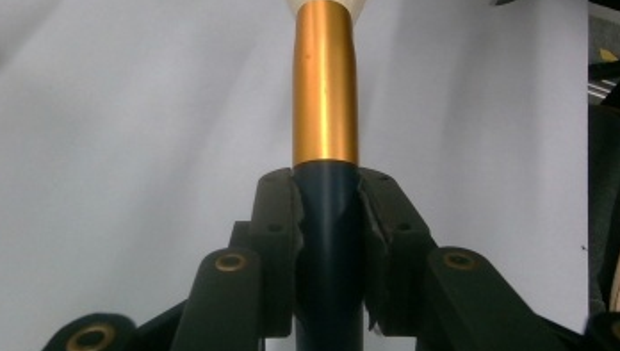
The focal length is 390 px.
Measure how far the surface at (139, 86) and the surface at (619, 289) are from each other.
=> Roughly 303 millimeters in a straight line.
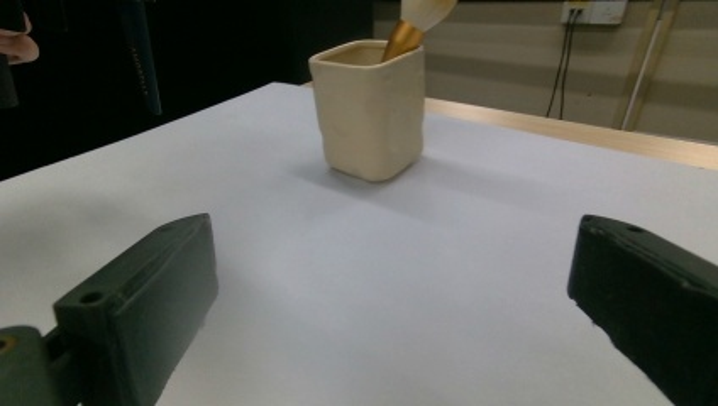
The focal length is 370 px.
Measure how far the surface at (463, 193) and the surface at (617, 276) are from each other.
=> Roughly 246 millimeters in a straight line.
